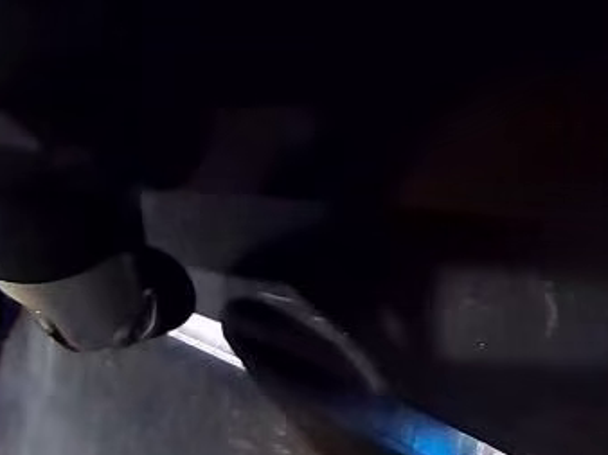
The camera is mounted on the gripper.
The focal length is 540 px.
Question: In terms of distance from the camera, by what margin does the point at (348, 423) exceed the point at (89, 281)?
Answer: 2.0 cm

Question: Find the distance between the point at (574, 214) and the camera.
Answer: 7.9 cm

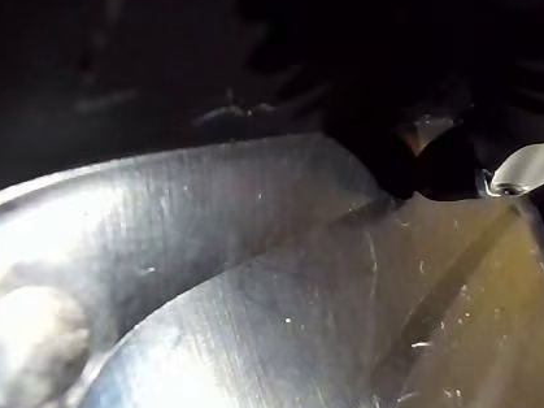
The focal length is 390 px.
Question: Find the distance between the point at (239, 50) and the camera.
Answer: 6.6 cm

